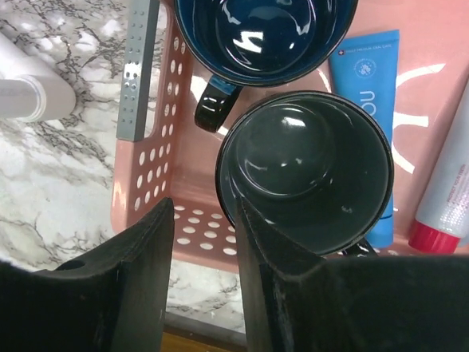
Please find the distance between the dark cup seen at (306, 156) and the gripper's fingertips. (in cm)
roughly 11.2 cm
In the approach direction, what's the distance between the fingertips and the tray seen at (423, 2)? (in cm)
Roughly 14.0 cm.
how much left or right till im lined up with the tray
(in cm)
From here, 15.0 cm right.
